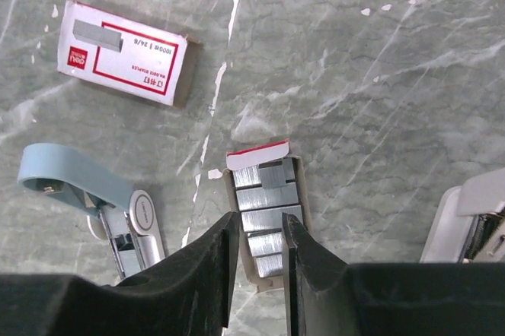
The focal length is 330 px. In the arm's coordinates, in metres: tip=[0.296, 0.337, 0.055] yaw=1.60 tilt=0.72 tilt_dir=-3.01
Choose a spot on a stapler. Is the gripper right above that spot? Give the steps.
Stapler: pixel (61, 174)
Spot straight below the gripper: (269, 202)
Offset right in the image ≈ -0.079 m
Offset up in the image ≈ 0.023 m
Image right, in the arm's axes = (cos(yaw), sin(yaw)) = (cos(1.60), sin(1.60)) = (-0.029, 1.000)
Image up, in the arm's axes = (-sin(yaw), cos(yaw)) = (-1.000, -0.029)
Move = offset right * image right + offset up * image up = -0.079 * (-0.029, 1.000) + 0.023 * (-1.000, -0.029) = (-0.021, -0.080) m
Goal = tip + move = (0.296, 0.337) + (-0.021, -0.080) = (0.275, 0.257) m
Length of the move = sqrt((-0.021)^2 + (-0.080)^2) = 0.083 m
Lined up (within 0.02 m)? 0.083 >= 0.02, so no
